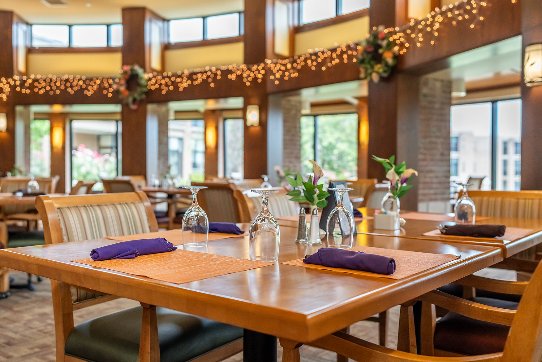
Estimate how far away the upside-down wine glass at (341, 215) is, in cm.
154.9
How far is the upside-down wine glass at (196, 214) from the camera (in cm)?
155.6
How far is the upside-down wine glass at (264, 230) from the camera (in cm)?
135.7
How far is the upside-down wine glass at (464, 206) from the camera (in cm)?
231.6
